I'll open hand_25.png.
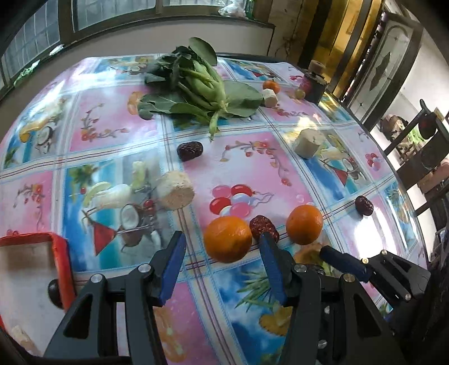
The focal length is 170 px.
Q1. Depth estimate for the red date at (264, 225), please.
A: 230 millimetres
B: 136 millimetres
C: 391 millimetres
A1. B: 136 millimetres

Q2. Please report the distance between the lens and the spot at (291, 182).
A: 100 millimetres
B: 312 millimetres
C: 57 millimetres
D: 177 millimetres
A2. D: 177 millimetres

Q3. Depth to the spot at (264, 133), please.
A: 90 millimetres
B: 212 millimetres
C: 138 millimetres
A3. B: 212 millimetres

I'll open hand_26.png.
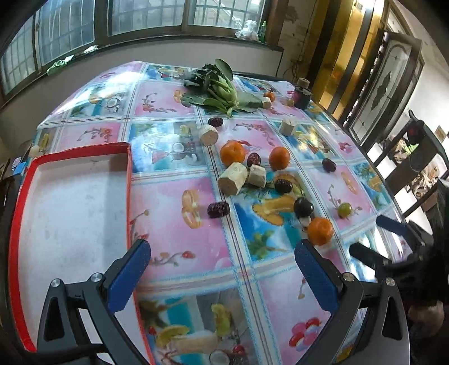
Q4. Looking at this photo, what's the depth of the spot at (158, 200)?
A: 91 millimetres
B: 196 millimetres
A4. B: 196 millimetres

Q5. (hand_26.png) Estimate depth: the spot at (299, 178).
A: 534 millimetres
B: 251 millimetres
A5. B: 251 millimetres

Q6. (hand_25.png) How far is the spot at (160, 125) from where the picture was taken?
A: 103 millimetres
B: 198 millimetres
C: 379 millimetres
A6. B: 198 millimetres

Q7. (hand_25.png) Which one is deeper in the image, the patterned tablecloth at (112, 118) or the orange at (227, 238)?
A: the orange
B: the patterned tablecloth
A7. B: the patterned tablecloth

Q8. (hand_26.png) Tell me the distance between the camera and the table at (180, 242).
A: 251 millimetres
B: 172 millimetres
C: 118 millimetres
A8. B: 172 millimetres

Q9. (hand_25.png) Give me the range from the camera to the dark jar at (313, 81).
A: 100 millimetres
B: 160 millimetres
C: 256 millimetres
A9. C: 256 millimetres

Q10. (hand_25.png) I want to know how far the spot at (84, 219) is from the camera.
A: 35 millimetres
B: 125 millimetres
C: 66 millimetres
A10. B: 125 millimetres

